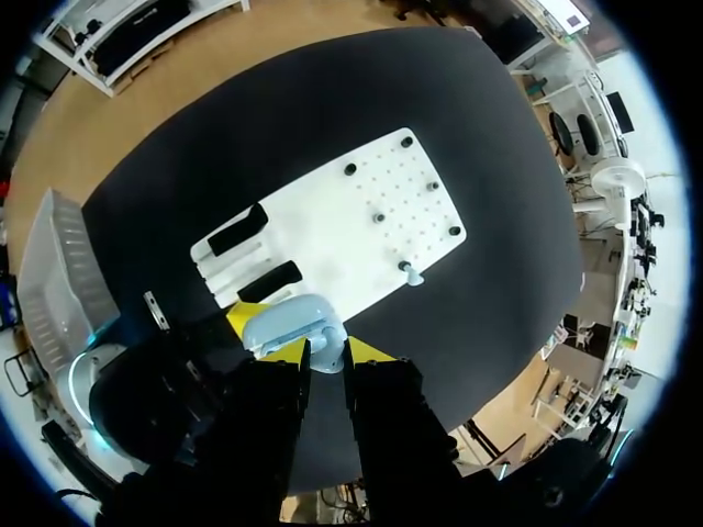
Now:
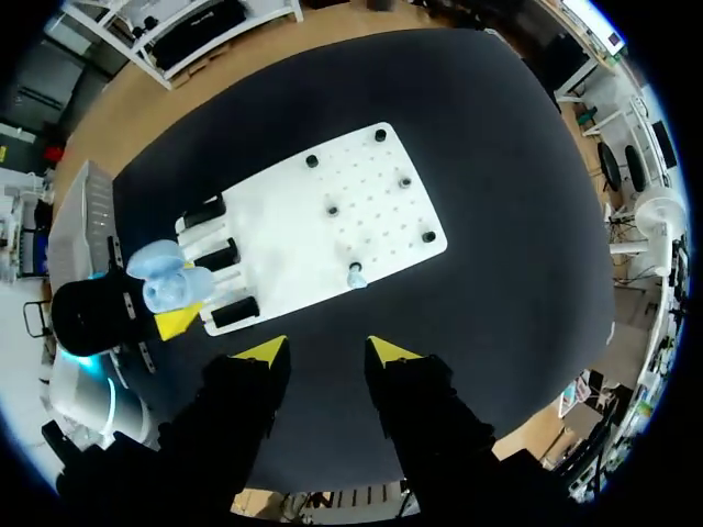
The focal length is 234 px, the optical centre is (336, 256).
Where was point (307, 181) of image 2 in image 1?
[346, 190]
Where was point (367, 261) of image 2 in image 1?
[411, 259]
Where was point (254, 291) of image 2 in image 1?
hidden
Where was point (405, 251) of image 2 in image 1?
[438, 246]
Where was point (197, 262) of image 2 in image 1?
[242, 293]
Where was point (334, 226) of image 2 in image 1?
[380, 232]
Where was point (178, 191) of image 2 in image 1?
[183, 212]
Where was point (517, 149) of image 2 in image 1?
[505, 146]
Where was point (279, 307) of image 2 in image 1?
[343, 313]
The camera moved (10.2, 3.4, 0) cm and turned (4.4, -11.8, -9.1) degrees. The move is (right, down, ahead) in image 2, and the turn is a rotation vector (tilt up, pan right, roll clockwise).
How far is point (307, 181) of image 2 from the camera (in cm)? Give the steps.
In image 1: (346, 190)
Lens distortion: small
Corrected for the turn = (346, 190) rotated by (-4.4, 11.8, 9.1) degrees = (404, 213)
Shift in x = 404 - 307 = 97 px
Pixels from centre = 404 - 336 = 68 px
Depth = (focal length * move right - pixels from centre * move ahead) / shift = (234 * 10.2 - 68 * 0) / 97 = (2386.8 - 0) / 97 = 2386.8 / 97 = 24.6 cm
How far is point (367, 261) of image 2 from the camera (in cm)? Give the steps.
In image 1: (411, 259)
Lens distortion: small
Corrected for the turn = (411, 259) rotated by (-4.4, 11.8, 9.1) degrees = (466, 295)
Shift in x = 466 - 367 = 99 px
Pixels from centre = 466 - 336 = 130 px
Depth = (focal length * move right - pixels from centre * move ahead) / shift = (234 * 10.2 - 130 * 0) / 99 = (2386.8 - 0) / 99 = 2386.8 / 99 = 24.1 cm
